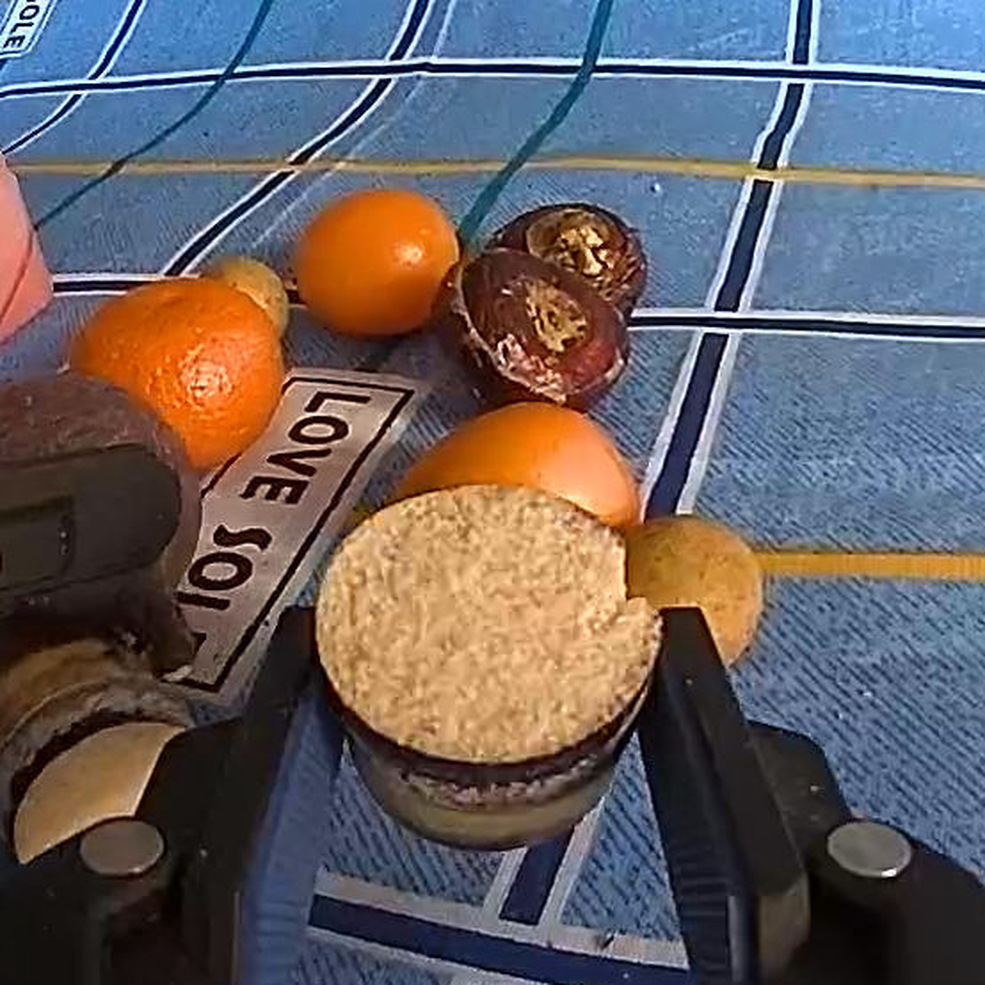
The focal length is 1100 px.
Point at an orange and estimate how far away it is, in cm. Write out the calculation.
Position in the image: (187, 347)
Opposite edges: (115, 297), (269, 421)
Apparent size = √((269 − 115)² + (421 − 297)²) = 198 px
Actual size ≈ 4.2 cm
Depth = focal length × actual size / apparent size = 1100 × 4.2 / 198 = 23.3 cm
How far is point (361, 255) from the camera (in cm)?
25.3
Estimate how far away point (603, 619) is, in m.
0.10
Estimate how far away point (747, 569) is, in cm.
15.9
